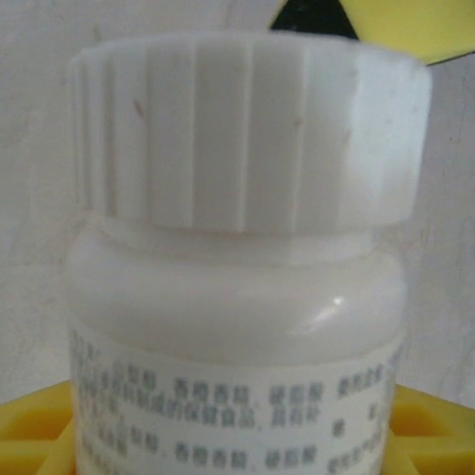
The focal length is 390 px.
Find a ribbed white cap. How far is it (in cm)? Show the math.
Position in the image: (228, 133)
Opposite edges: (247, 231), (251, 34)
Apparent size = √((251 - 247)² + (231 - 34)²) = 197 px
True size ≈ 2.3 cm
Depth = focal length · true size / apparent size = 390 · 2.3 / 197 = 4.6 cm
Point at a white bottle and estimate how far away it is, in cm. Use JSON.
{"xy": [237, 299], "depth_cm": 4.7}
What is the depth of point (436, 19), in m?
0.10
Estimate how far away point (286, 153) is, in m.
0.05
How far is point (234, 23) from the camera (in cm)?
41.2
